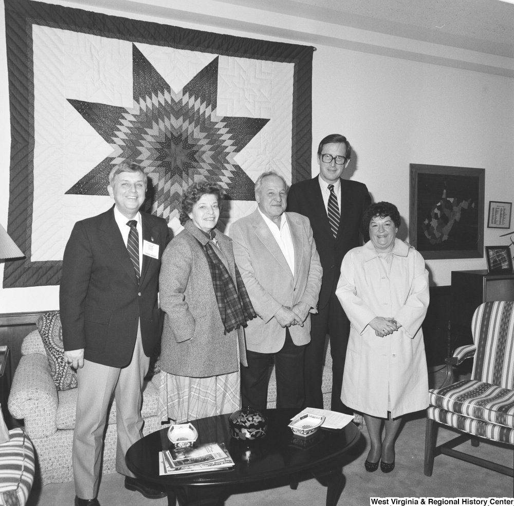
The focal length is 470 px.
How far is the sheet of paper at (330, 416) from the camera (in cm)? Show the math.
Endpoints: (290, 420), (354, 416)
Real span: about 28.5 cm
Apparent span = sqrt((354 - 290)^2 + (420 - 416)^2) = 64 px
Depth = focal length * real span / apparent span = 470 * 28.5 / 64 = 209.3 cm
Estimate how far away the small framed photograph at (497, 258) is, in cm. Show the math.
Endpoints: (499, 245), (499, 274)
Real span: about 27.1 cm
Apparent span = 274 - 245 = 29 px
Depth = focal length * real span / apparent span = 470 * 27.1 / 29 = 439.2 cm
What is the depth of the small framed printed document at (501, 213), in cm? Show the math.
Endpoints: (500, 201), (498, 228)
Real span: about 26.2 cm
Apparent span = sqrt((500 - 498)^2 + (228 - 201)^2) = 27 px
Depth = focal length * real span / apparent span = 470 * 26.2 / 27 = 456.1 cm
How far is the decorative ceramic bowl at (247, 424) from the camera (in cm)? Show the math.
Endpoints: (229, 423), (267, 423)
Real span: about 15.4 cm
Apparent span = 267 - 229 = 38 px
Depth = focal length * real span / apparent span = 470 * 15.4 / 38 = 190.5 cm
